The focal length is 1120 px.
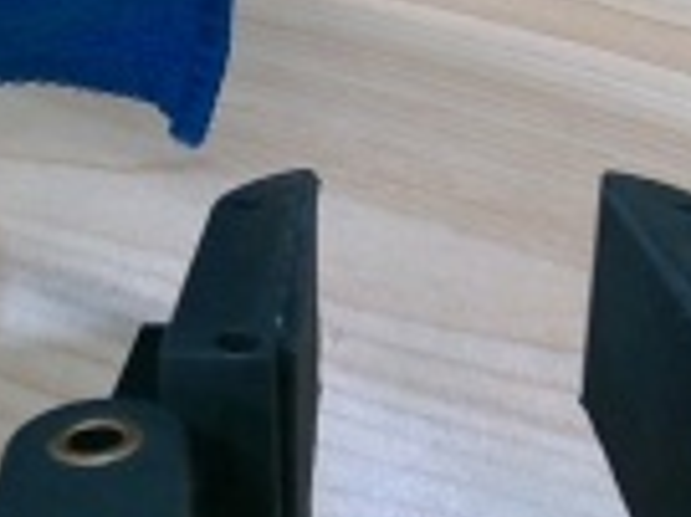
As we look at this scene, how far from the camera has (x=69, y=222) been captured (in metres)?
0.18

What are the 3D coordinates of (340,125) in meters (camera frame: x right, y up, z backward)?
(-0.001, 0.024, -0.199)

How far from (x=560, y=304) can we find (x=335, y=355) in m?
0.04

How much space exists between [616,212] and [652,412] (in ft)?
0.06

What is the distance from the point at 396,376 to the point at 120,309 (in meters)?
0.04

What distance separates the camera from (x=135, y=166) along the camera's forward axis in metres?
0.19

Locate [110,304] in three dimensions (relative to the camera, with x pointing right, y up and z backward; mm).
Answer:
(-37, -7, -175)

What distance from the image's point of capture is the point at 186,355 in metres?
0.07

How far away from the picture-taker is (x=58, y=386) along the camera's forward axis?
0.17 m

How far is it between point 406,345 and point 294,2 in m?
0.08

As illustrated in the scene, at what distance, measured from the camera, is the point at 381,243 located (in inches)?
7.18

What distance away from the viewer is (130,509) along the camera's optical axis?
0.211ft

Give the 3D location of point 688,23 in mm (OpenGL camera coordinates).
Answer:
(68, 47, -217)

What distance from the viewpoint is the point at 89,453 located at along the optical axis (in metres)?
0.07

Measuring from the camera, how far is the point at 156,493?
0.214 feet

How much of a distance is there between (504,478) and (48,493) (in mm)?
100

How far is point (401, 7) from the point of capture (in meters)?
0.22
